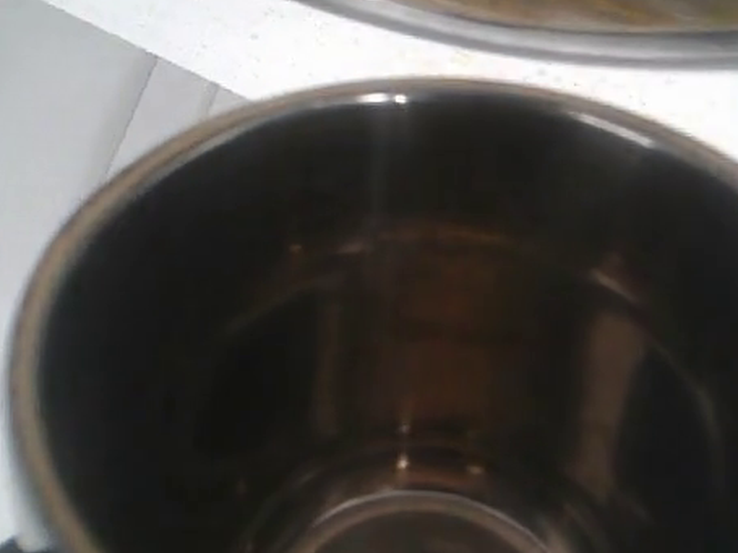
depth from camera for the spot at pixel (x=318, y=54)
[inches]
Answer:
It's about 13.3 inches away.
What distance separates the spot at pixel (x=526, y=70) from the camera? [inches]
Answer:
That's 10.9 inches.
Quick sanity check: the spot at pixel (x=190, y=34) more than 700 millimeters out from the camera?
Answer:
No.
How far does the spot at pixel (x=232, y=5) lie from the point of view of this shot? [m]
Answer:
Roughly 0.326 meters from the viewpoint.
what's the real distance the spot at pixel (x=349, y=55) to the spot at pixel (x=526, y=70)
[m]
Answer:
0.082 meters or so.
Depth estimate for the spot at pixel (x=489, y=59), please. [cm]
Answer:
It's 28.1 centimeters away.
